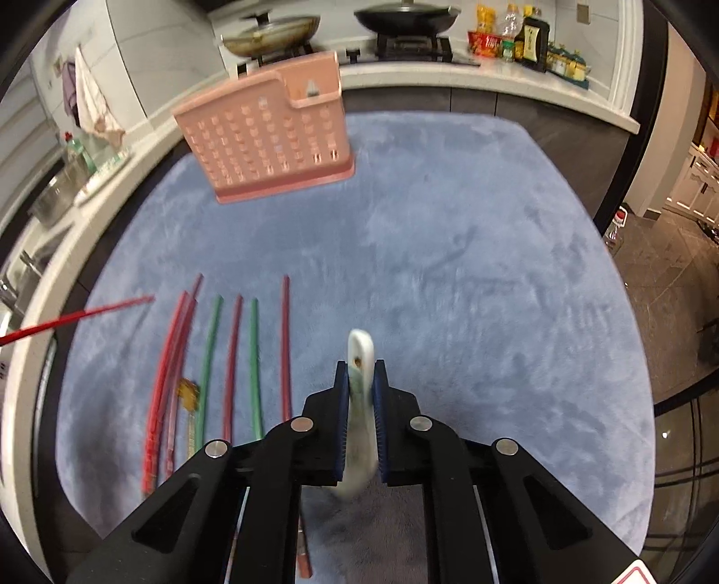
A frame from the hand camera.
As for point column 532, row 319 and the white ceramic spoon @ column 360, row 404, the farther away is point column 532, row 319.
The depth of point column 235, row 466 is 6.3 cm.
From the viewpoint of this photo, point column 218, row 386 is 19.2 cm away.
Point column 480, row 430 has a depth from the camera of 15.5 cm.
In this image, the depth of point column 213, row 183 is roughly 29.5 cm.
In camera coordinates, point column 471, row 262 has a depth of 22.3 cm.
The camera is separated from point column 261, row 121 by 22.7 cm.
